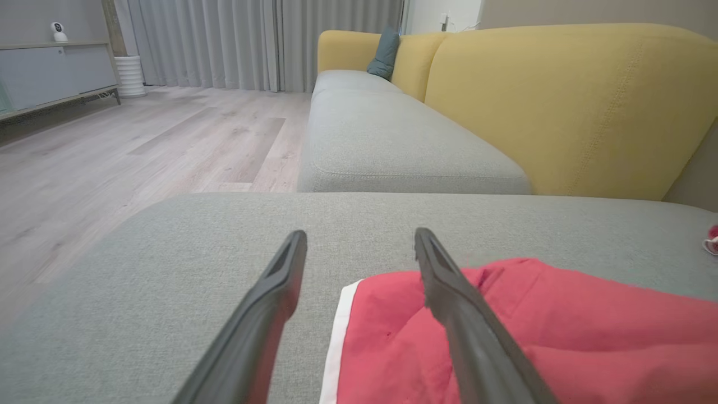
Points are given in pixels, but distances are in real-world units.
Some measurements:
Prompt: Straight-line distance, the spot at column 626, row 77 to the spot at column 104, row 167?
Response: about 189.9cm

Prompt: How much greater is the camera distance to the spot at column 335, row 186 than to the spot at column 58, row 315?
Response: about 36.4cm

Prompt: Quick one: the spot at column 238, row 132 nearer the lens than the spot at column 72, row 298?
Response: no

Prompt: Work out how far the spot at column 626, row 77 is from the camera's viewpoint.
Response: about 50.3cm

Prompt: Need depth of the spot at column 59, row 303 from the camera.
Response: about 23.1cm

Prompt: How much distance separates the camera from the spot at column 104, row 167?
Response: about 126.5cm

